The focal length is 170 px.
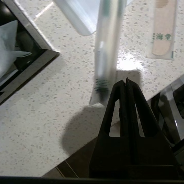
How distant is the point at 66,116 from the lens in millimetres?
265

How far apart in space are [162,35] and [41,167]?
0.28 m

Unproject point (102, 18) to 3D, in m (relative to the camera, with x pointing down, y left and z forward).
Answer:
(-0.107, -0.015, 0.243)

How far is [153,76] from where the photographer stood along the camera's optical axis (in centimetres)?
23.5

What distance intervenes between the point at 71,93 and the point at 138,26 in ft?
0.46

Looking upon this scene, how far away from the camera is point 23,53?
0.758 ft

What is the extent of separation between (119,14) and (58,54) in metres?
0.11

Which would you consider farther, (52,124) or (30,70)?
(52,124)

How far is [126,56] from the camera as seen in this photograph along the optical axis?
240 millimetres

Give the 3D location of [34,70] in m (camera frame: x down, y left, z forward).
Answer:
(-0.031, 0.084, 0.256)

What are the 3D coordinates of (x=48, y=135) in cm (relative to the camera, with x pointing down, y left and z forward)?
(6.8, 6.7, 27.3)

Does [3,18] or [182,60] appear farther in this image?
[3,18]

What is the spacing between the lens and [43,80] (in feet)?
0.88

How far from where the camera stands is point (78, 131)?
26.3cm

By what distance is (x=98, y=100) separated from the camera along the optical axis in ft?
0.79

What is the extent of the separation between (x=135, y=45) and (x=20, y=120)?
0.699 ft

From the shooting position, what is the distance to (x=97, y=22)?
0.25 m

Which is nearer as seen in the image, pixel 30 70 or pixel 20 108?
pixel 30 70

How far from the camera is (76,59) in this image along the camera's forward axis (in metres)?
0.26

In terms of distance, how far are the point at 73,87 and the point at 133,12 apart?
5.55 inches

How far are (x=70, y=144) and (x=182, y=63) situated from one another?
0.21m
